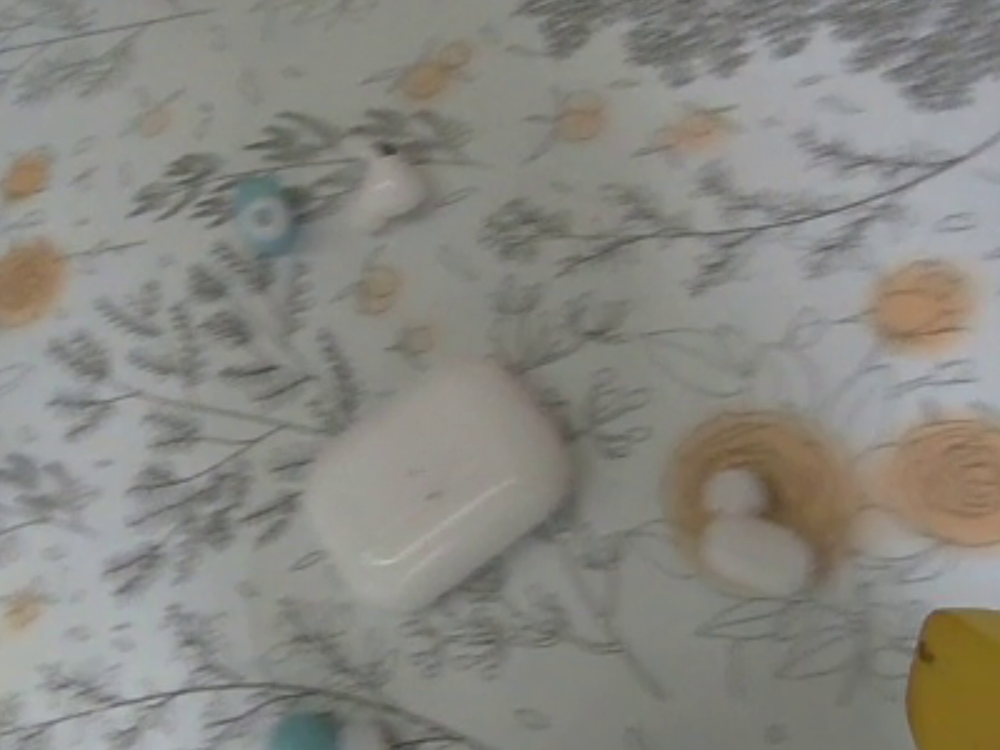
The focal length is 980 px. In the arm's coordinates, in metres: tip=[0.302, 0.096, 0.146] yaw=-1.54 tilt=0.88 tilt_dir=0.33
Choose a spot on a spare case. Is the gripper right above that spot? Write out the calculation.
Spare case: pixel (436, 483)
Going straight down, the gripper lands at: (630, 681)
Gap right in the picture: about -0.036 m
Gap up in the picture: about 0.041 m
Picture right, in the arm's axes = (cos(yaw), sin(yaw)) = (cos(-1.54), sin(-1.54)) = (0.031, -1.000)
Picture up, in the arm's axes = (-sin(yaw), cos(yaw)) = (1.000, 0.031)
Move = gap right * picture right + gap up * picture up = -0.036 * (0.031, -1.000) + 0.041 * (1.000, 0.031) = (0.040, 0.037) m
Goal = tip + move = (0.302, 0.096) + (0.040, 0.037) = (0.342, 0.133) m
Length of the move = sqrt(0.040^2 + 0.037^2) = 0.054 m
Lined up (within 0.02 m)? 0.054 >= 0.02, so no
